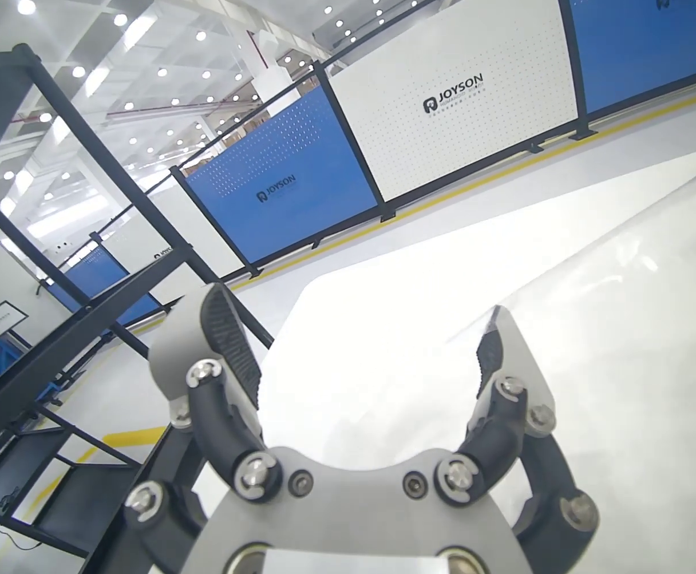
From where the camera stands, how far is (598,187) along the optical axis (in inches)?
10.86

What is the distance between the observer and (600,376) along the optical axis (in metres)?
0.148

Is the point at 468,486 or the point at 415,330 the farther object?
the point at 415,330

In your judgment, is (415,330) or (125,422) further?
(125,422)

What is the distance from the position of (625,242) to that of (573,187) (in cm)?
160.0

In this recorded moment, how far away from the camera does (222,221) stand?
2.487 m

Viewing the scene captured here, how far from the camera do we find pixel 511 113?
69.80 inches

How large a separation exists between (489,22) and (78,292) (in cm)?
233.4

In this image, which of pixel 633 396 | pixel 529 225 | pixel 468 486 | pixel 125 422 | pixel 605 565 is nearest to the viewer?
pixel 468 486

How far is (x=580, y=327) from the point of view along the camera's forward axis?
0.177 meters

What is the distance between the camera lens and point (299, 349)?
321mm

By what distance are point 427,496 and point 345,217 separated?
7.769ft

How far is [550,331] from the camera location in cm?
18.7

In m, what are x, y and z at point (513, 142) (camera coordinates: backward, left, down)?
(-1.873, -1.166, -1.029)

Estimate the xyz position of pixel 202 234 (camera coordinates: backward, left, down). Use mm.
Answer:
(-2468, 1303, -474)

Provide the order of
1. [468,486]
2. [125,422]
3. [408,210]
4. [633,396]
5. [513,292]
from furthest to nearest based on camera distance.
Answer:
[408,210] → [125,422] → [513,292] → [633,396] → [468,486]

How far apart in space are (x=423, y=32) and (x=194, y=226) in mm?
2237

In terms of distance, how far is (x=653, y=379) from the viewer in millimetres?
131

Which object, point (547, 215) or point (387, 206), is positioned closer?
point (547, 215)

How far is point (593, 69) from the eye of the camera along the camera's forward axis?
1.533 metres

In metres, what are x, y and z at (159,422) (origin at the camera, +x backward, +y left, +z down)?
(-1.375, 0.976, 0.697)

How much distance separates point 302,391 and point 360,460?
9.8 centimetres

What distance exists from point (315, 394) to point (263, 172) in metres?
2.292
